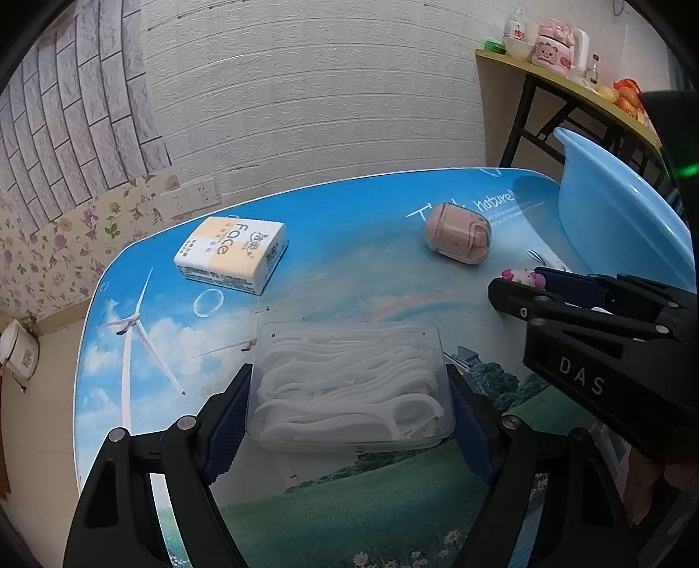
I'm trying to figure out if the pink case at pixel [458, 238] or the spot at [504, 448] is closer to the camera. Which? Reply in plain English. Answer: The spot at [504, 448] is closer.
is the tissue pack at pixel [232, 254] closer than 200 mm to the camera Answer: Yep.
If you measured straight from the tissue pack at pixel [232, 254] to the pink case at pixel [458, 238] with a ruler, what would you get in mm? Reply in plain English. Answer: About 136 mm, straight-line.
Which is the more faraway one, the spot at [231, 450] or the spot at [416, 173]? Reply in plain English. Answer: Farther: the spot at [416, 173]
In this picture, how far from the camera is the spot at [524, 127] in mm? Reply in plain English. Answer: Estimated at 636 mm.
